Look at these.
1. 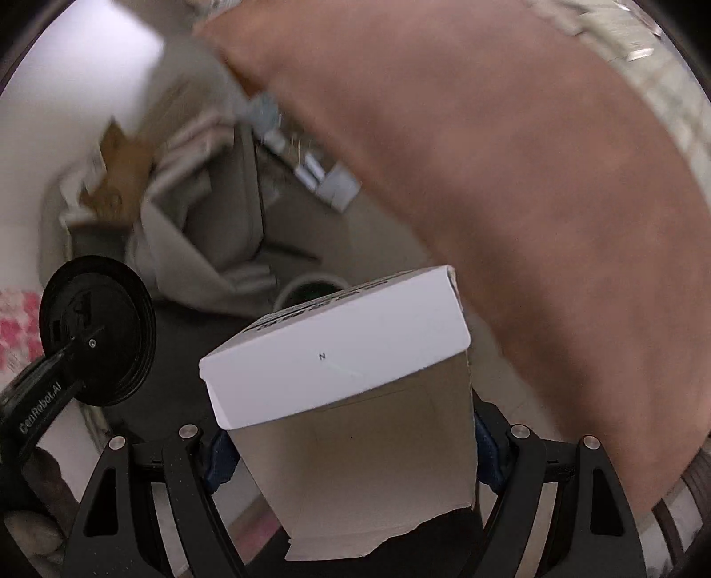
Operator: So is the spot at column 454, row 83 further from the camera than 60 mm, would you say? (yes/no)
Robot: yes
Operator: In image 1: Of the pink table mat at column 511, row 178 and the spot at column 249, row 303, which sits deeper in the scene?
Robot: The more distant is the spot at column 249, row 303.
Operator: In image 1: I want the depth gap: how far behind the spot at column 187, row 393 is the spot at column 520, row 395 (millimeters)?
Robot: I'd say 219 mm.
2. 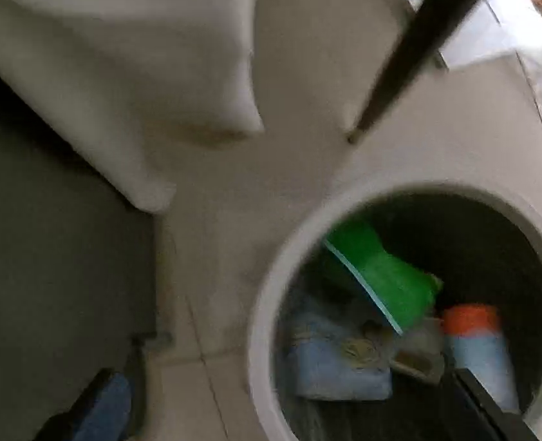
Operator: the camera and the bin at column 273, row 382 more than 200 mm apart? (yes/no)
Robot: yes
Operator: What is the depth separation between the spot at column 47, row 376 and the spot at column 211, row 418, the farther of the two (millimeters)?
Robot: The gap is 244 mm.
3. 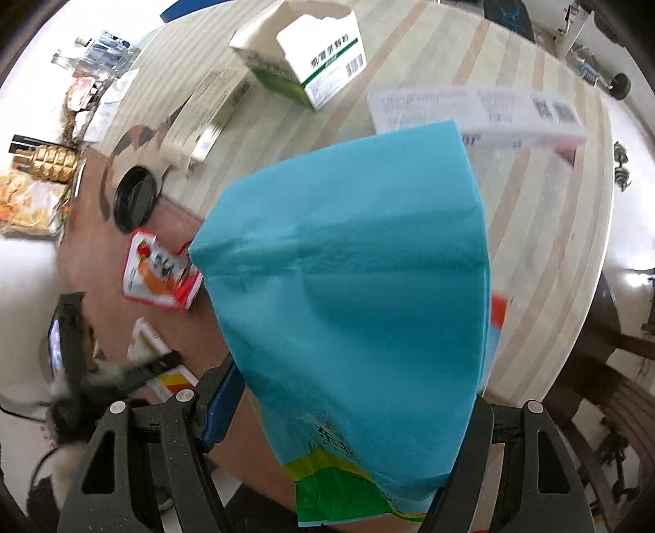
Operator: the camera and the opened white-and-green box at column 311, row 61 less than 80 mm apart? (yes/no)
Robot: no
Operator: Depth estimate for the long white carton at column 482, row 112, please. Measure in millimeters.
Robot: Somewhere near 150 mm.
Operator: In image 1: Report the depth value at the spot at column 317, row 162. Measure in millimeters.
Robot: 841 mm, roughly.
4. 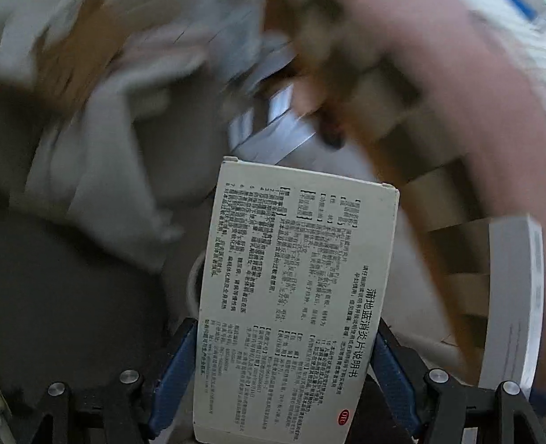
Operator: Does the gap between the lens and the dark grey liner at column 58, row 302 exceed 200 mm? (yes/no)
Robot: yes
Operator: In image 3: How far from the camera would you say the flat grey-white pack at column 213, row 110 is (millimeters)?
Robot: Its depth is about 208 mm.
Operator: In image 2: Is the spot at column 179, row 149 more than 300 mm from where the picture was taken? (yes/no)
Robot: yes
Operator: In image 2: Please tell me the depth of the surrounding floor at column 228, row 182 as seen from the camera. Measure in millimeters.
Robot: Roughly 534 mm from the viewpoint.
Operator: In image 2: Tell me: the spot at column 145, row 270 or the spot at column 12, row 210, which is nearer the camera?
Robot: The spot at column 12, row 210 is the nearer one.
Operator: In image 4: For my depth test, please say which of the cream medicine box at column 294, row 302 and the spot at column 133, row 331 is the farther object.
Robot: It's the spot at column 133, row 331.
